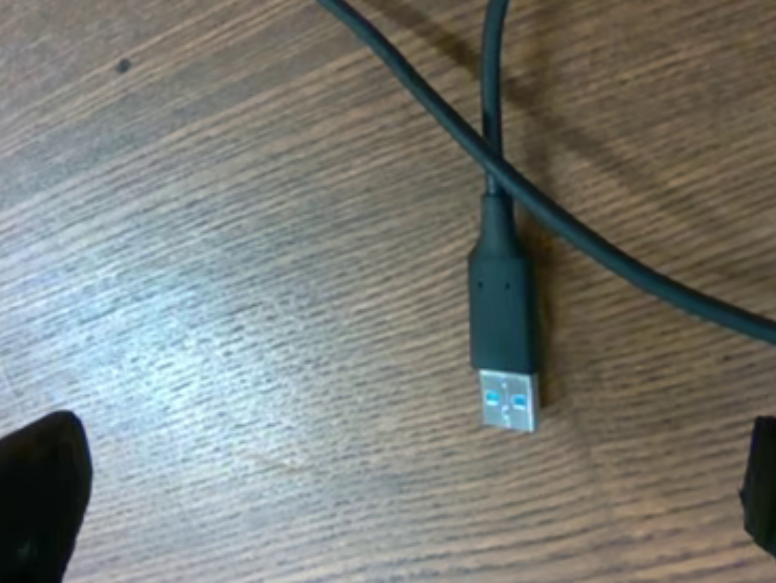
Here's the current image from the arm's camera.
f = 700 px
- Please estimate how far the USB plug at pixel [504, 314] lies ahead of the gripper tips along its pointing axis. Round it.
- Only counting the approach direction, the USB plug at pixel [504, 314] is forward of the fingertip plane by 5 centimetres.
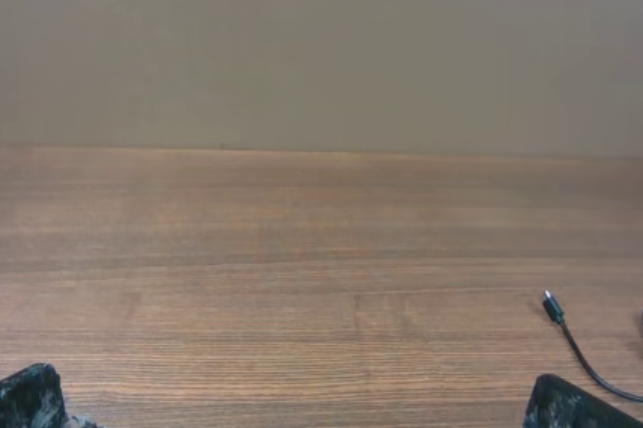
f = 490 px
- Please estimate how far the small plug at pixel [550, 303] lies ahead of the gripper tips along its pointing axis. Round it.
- Only counting the approach direction, the small plug at pixel [550, 303] is forward of the fingertip plane by 24 centimetres.
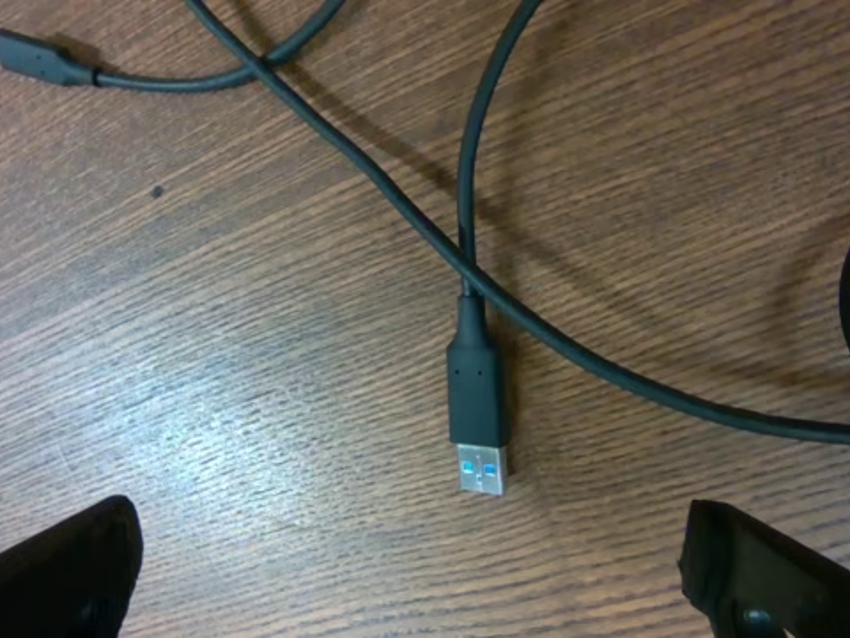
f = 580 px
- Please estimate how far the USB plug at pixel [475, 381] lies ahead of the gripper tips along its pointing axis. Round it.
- Only counting the approach direction, the USB plug at pixel [475, 381] is forward of the fingertip plane by 5 centimetres.
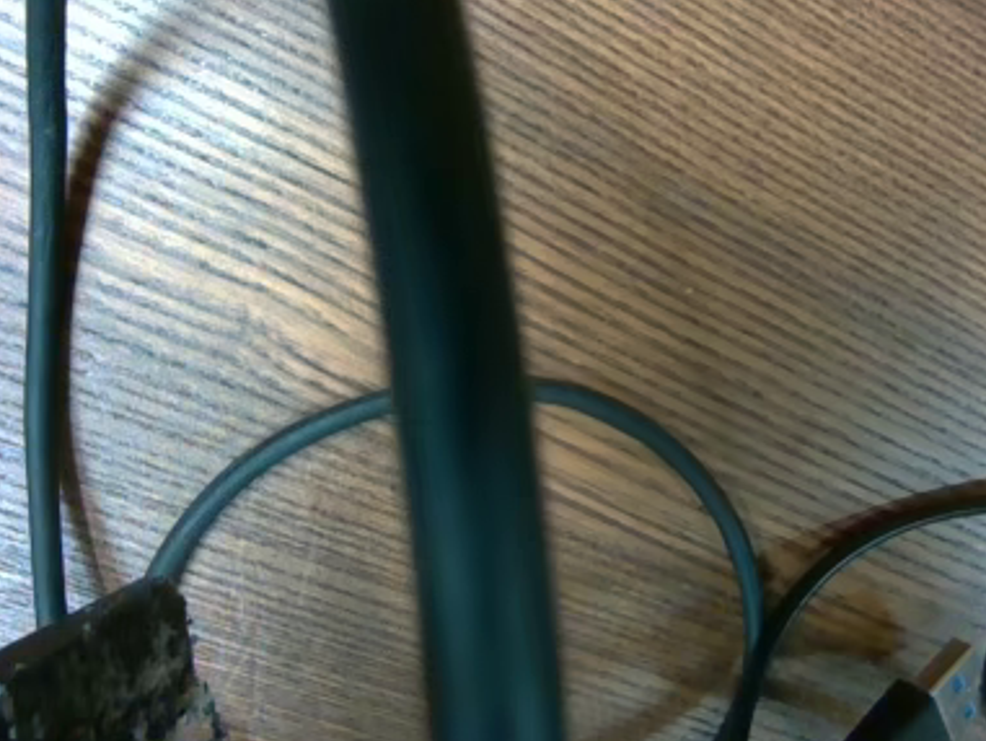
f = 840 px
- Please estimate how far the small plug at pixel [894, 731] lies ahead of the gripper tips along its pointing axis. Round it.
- Only counting the approach direction, the small plug at pixel [894, 731] is forward of the fingertip plane by 3 centimetres.
